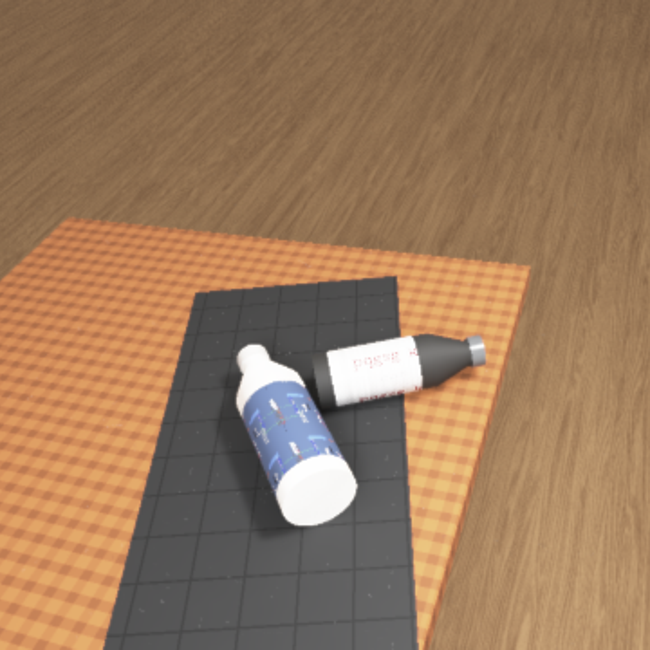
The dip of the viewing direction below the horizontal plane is 39°.
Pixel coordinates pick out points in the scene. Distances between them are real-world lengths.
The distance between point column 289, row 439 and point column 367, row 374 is 111 mm.
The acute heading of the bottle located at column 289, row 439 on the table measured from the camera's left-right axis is 69°.
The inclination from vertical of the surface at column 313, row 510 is 0°.
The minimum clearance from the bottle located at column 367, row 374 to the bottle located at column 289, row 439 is 8 mm.
